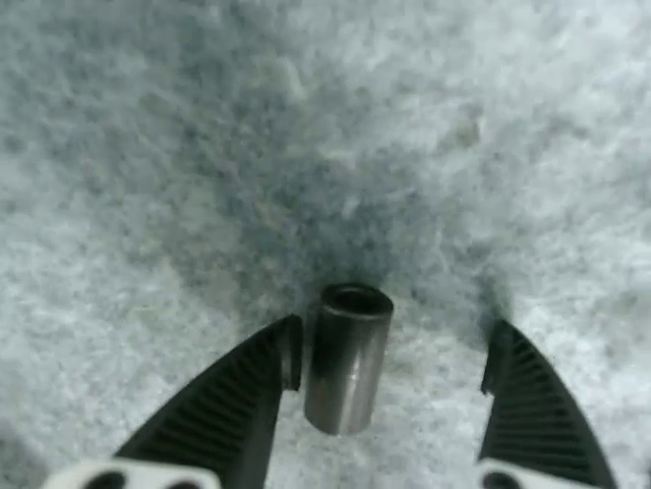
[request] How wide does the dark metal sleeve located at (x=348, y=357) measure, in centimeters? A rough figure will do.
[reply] 2 cm
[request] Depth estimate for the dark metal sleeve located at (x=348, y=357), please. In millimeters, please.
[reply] 113 mm
